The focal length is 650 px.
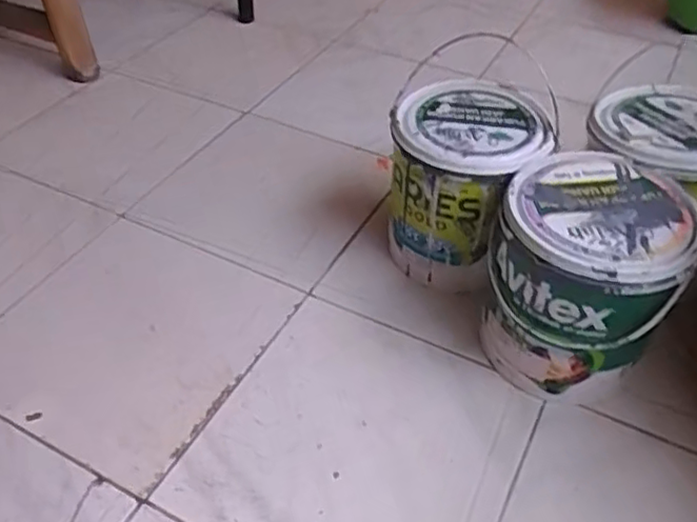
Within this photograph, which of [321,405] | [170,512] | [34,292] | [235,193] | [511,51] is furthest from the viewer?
[511,51]

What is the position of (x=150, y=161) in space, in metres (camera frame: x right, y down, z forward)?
(-0.293, -0.147, 0.964)

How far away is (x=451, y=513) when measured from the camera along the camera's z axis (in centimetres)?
59.7

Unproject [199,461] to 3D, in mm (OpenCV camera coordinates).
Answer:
(-145, 195, 635)

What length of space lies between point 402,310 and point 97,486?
0.371 metres

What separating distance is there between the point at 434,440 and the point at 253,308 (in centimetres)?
25.9

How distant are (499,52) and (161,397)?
35.71 inches

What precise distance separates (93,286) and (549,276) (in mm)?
538

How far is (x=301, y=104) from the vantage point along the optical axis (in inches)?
44.89

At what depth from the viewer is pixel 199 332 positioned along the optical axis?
74.3 cm

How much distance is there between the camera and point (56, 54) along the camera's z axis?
122.2 centimetres

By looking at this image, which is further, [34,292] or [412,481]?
[34,292]

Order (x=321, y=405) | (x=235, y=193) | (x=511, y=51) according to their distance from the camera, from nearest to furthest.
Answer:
(x=321, y=405), (x=235, y=193), (x=511, y=51)

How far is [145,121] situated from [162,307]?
422mm

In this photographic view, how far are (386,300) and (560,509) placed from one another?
0.973 ft

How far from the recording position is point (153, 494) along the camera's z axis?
613mm

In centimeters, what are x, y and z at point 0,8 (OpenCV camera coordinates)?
(-67.4, -48.8, 126.3)

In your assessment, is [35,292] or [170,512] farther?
[35,292]

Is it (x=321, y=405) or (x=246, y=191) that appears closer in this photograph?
(x=321, y=405)

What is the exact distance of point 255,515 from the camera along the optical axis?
0.596m

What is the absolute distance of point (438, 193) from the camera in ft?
2.296

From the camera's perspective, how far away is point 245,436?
65.5cm

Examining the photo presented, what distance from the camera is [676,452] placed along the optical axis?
640 mm
